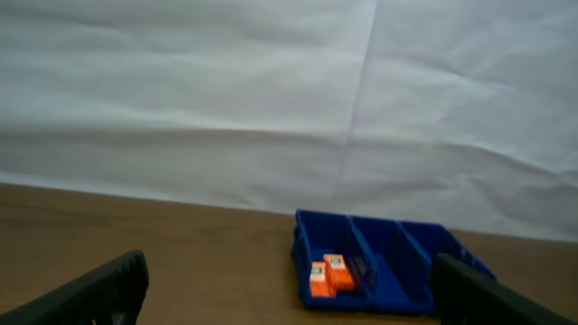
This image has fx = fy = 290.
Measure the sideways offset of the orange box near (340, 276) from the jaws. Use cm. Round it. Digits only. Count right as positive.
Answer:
7
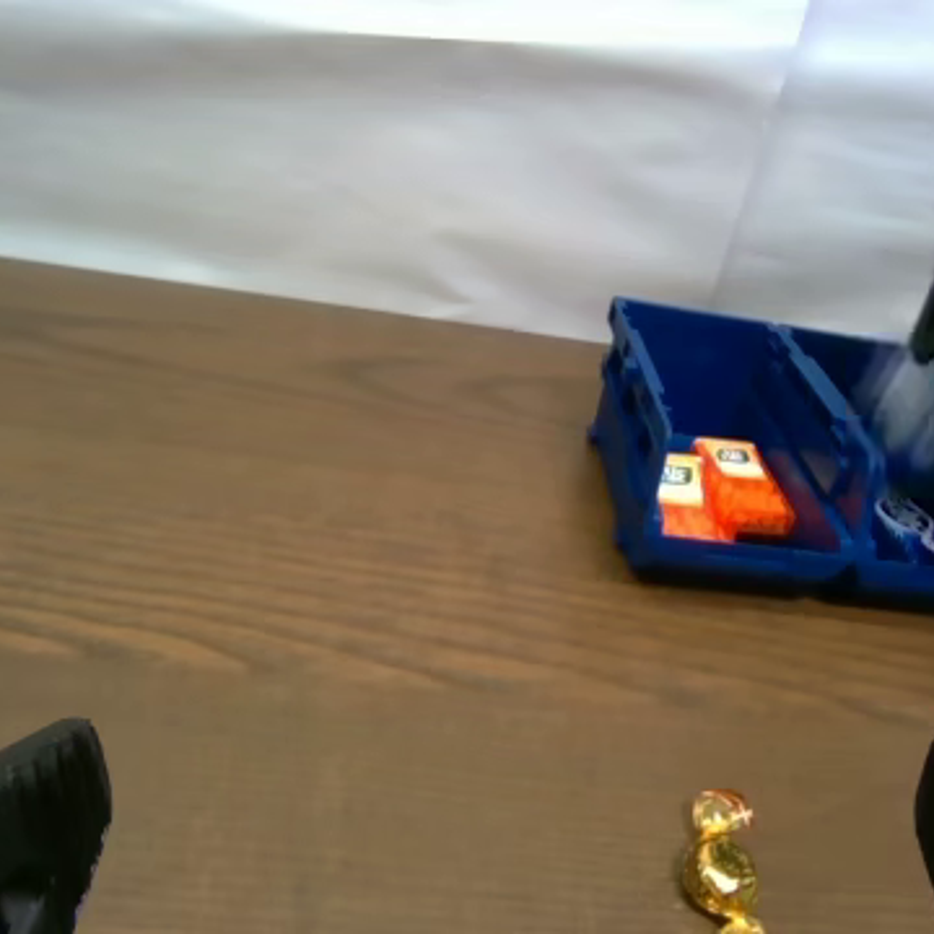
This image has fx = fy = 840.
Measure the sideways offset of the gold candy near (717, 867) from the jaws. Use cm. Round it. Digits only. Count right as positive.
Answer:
6
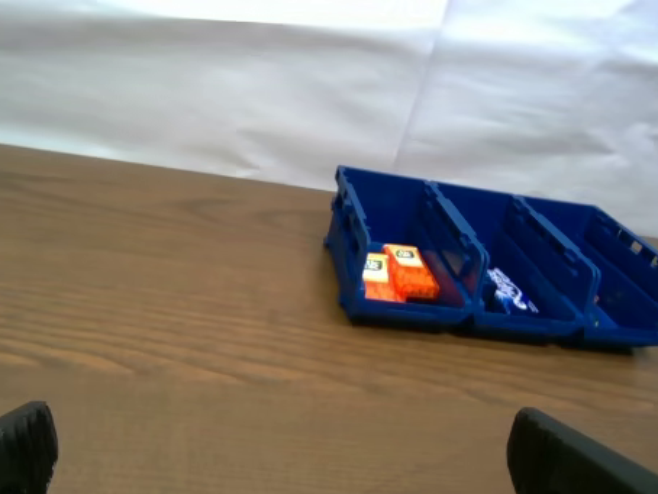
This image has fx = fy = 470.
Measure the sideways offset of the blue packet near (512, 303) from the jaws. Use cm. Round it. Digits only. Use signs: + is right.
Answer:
19
